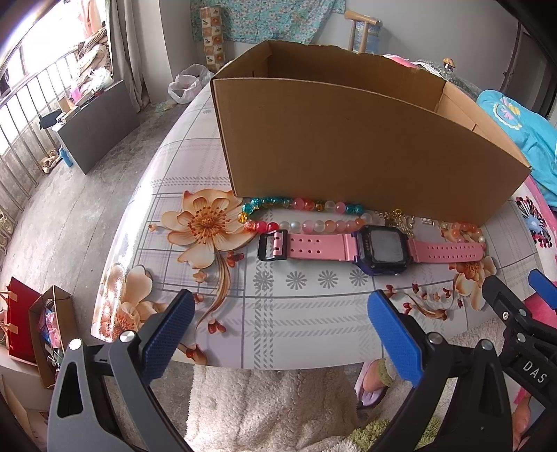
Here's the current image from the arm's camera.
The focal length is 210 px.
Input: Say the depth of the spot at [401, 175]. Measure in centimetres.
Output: Roughly 15.0 centimeters
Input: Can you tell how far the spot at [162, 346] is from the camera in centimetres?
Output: Roughly 7.2 centimeters
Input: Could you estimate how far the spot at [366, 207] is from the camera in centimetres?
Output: Roughly 19.0 centimeters
